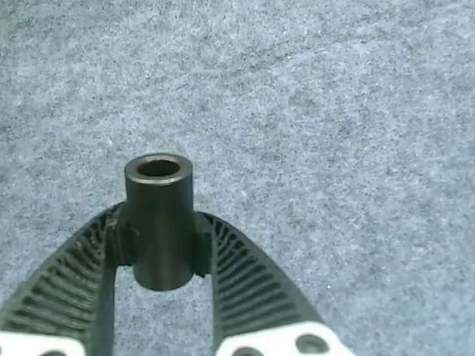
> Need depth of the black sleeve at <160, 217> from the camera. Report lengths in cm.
10.6
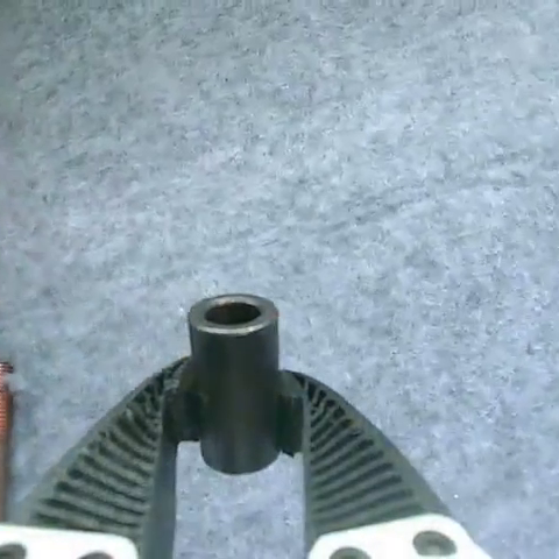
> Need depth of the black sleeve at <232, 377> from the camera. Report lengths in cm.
10.6
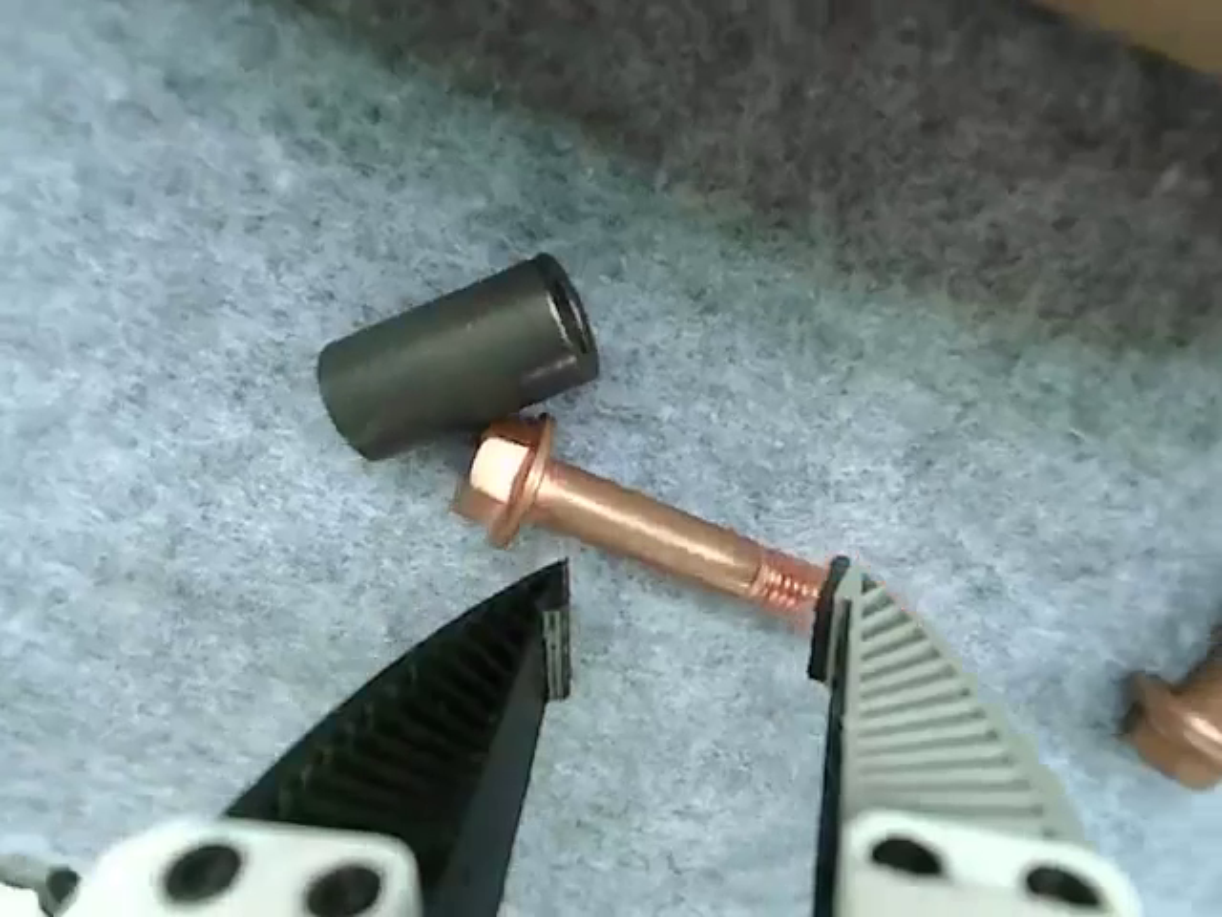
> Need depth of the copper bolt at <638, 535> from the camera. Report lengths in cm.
12.7
